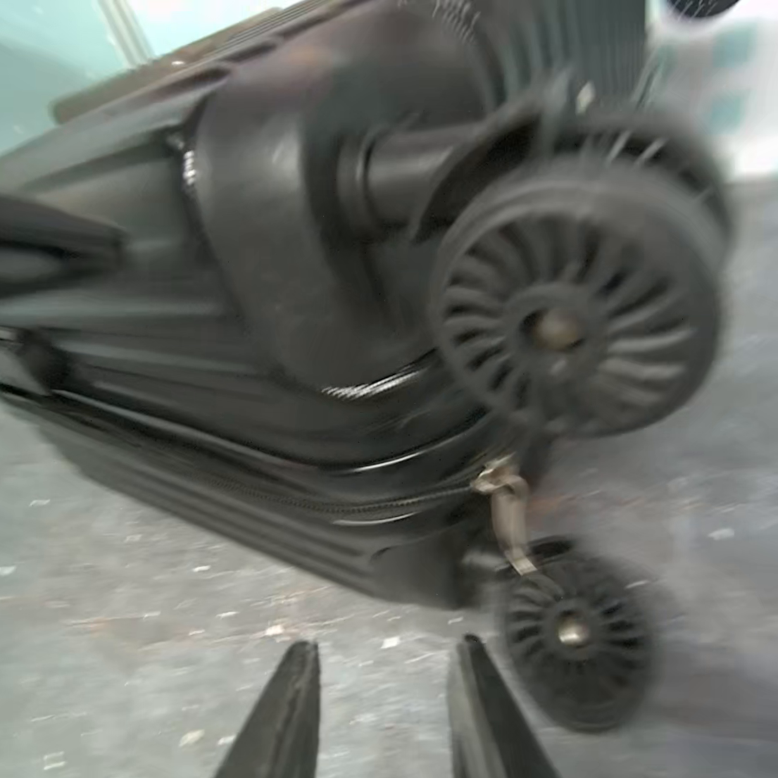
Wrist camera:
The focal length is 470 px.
gripper pushed 2.9cm where it points... still short of the small wheel near [572, 620]? Yes.
How far sideways must you move the gripper to be aligned with the small wheel near [572, 620]? Tell me briefly. Best guess: 7.2cm right.
